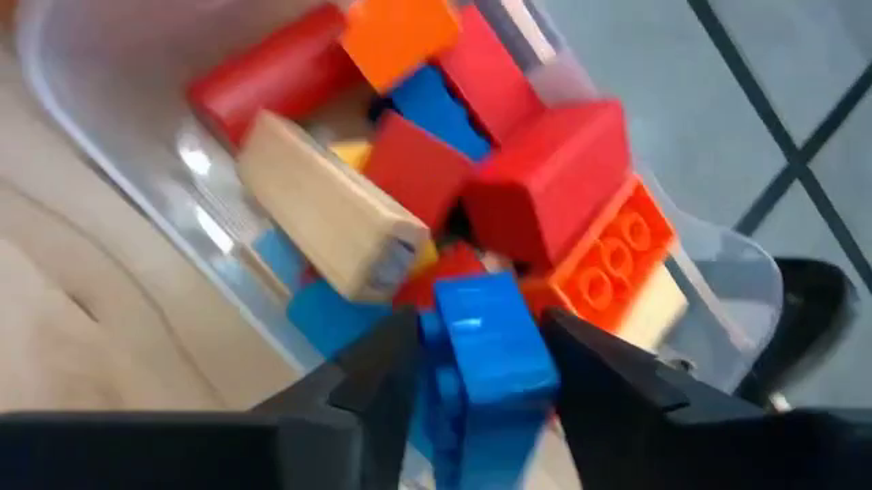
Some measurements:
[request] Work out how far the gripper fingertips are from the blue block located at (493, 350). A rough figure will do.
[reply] roughly 2 centimetres
